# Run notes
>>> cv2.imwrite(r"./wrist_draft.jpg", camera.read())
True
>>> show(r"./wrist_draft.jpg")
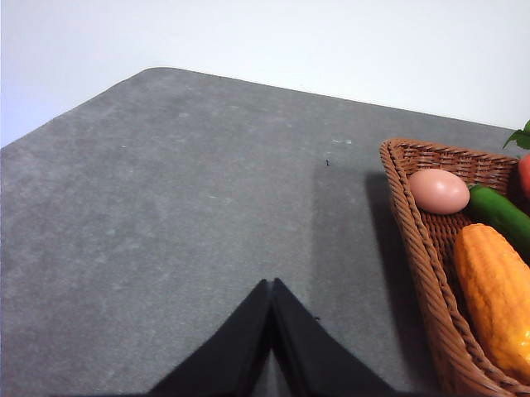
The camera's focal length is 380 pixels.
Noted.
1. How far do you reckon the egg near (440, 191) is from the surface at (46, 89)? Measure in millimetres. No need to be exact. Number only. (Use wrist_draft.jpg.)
800
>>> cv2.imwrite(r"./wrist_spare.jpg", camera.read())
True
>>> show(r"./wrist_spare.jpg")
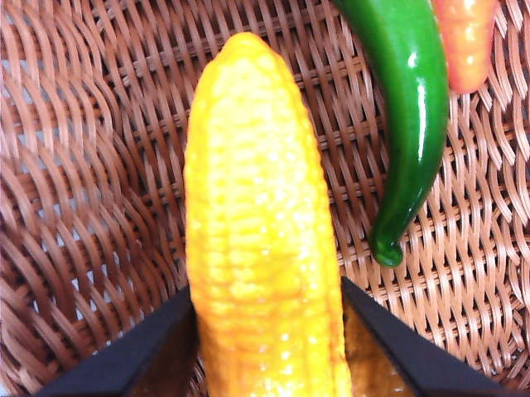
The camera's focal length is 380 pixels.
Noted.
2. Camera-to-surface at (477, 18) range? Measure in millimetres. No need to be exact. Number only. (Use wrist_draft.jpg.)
638
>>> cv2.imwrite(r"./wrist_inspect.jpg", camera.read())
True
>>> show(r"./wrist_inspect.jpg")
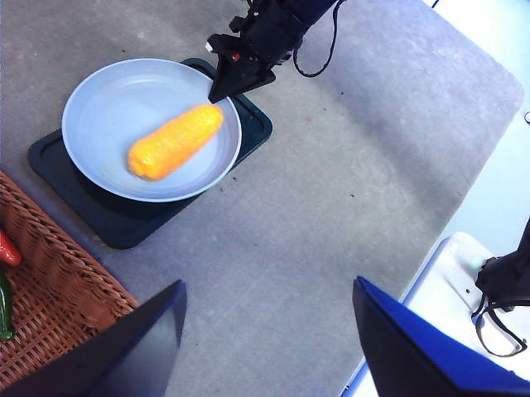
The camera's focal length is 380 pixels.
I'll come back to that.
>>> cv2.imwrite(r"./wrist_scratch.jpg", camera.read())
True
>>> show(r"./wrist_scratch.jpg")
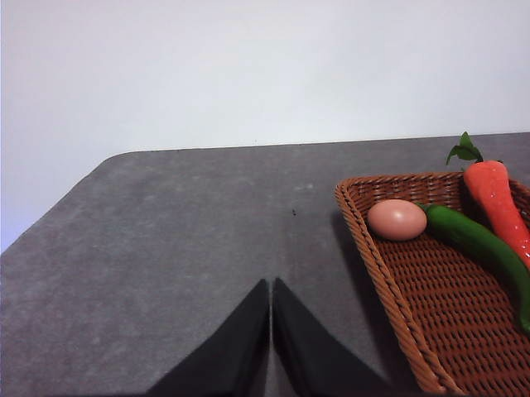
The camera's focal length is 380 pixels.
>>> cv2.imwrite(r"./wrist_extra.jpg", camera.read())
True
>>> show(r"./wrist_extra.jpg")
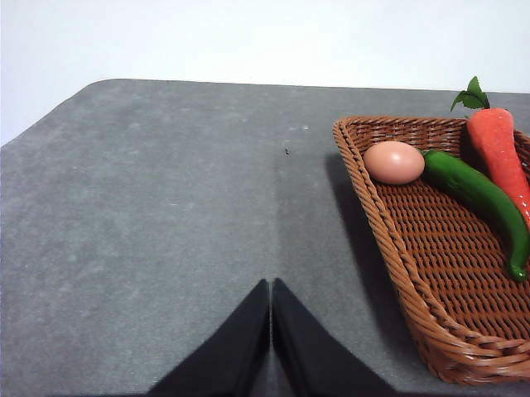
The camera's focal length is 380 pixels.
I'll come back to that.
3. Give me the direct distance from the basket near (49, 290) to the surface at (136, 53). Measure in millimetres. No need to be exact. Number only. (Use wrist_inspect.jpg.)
354
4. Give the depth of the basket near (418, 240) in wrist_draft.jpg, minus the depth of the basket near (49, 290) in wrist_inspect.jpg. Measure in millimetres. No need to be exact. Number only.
-95
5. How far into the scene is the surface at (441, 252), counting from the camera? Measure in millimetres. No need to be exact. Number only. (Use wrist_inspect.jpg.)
532
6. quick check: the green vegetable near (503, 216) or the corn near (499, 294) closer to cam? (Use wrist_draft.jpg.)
corn
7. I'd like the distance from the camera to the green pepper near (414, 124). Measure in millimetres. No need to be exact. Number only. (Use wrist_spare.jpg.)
123
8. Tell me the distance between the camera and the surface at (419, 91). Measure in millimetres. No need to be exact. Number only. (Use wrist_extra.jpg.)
729
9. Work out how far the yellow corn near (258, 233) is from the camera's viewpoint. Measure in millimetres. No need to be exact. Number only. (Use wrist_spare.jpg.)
89
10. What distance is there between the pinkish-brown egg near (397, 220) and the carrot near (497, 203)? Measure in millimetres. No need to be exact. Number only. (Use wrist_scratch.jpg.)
100
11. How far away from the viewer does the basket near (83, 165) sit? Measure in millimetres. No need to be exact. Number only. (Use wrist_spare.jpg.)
129
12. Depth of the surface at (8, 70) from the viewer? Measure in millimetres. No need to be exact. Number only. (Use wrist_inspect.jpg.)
481
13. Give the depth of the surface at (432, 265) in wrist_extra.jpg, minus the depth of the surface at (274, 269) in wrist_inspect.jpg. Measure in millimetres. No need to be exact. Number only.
-145
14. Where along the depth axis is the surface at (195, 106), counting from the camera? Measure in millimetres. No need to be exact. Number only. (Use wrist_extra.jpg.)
639
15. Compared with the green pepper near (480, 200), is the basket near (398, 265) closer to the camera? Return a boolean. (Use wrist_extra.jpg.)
true
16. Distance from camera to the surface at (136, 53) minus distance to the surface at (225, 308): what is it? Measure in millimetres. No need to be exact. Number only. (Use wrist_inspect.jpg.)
135
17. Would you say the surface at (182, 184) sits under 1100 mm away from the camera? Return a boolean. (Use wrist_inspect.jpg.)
true
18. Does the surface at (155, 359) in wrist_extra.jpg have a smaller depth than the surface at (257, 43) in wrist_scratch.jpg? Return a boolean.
true
